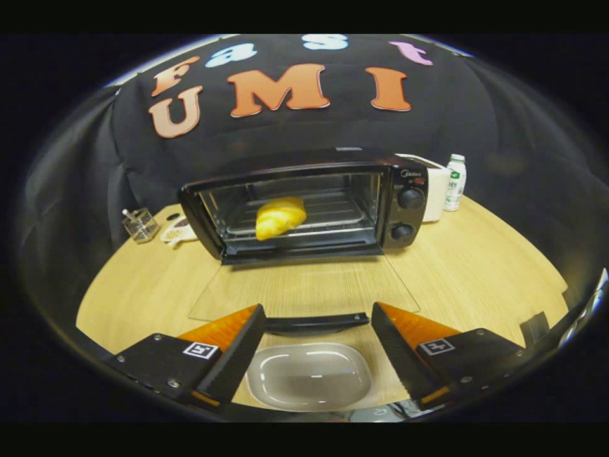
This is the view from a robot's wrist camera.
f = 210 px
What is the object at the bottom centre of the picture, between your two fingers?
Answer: It's an empty, shallow, light-coloured dish with rounded corners.
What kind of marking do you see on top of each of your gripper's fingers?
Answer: Each one has a square black-and-white marker on it.
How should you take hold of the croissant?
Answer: Grip it gently by its sides so you don't squash it, and keep clear of the oven's walls and rack as you lift it out.
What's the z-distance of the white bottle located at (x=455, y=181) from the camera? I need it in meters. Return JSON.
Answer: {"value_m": 0.406}
